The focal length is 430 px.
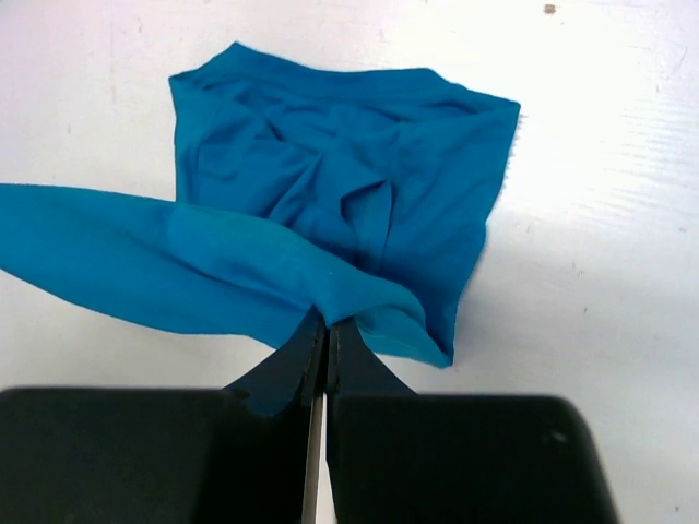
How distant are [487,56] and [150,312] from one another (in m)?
0.239

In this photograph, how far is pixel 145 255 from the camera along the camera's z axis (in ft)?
0.562

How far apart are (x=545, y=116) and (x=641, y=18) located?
0.216ft

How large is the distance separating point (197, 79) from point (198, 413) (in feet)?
1.172

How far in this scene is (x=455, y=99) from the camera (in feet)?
0.877

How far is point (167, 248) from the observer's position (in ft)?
0.564

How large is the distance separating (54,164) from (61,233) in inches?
11.58

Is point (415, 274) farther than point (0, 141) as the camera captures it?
No

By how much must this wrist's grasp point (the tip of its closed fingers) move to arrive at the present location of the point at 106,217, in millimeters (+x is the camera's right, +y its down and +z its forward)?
(-98, -38, 32)

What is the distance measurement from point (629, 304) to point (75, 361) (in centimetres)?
49.4

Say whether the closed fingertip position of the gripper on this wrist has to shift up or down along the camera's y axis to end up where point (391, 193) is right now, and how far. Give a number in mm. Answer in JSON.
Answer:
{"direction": "up", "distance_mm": 66}

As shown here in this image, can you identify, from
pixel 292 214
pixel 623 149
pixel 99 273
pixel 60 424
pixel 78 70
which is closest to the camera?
pixel 60 424

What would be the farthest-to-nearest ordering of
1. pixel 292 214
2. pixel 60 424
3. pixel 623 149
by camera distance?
1. pixel 292 214
2. pixel 623 149
3. pixel 60 424

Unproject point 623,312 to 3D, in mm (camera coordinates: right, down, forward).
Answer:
(165, 27, 255)

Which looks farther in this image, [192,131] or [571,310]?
[192,131]

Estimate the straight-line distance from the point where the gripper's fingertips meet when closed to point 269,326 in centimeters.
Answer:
2.6

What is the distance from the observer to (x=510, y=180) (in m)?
0.267

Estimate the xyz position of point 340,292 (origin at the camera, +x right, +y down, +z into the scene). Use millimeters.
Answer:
(-3, 7, 136)

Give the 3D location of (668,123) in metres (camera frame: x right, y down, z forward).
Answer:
(0.176, -0.080, 0.233)

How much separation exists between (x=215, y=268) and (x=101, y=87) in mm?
314

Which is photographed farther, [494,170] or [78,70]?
[78,70]

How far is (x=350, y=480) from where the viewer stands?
3.1 cm

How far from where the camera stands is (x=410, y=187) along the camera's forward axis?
0.932ft

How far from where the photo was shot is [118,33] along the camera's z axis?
1.172 feet

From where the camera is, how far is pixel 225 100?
1.047 ft

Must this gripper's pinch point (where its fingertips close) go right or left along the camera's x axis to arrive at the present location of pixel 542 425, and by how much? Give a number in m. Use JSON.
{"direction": "right", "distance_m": 0.021}

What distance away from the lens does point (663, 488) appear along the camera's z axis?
0.859ft
